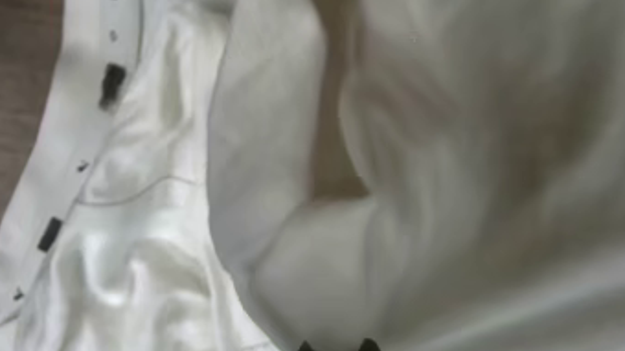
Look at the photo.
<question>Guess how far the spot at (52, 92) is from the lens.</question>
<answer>174mm.</answer>
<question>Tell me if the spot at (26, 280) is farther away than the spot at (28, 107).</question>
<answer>Yes.</answer>
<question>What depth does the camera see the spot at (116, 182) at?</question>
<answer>175mm.</answer>
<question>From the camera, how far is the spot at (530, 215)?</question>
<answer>177mm.</answer>
